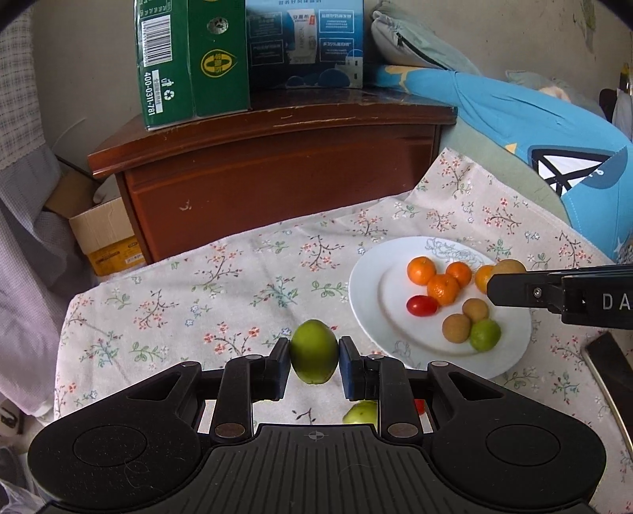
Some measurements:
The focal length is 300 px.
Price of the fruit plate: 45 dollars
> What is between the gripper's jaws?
A green oval fruit is between the jaws.
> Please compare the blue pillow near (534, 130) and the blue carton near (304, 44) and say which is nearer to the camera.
the blue pillow
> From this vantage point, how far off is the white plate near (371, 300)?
28.6 cm
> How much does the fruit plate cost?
The fruit plate costs 45 dollars.
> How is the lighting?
Soft and fairly bright
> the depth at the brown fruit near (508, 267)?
15.4 cm
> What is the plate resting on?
It is resting on a pale cloth with a floral pattern.
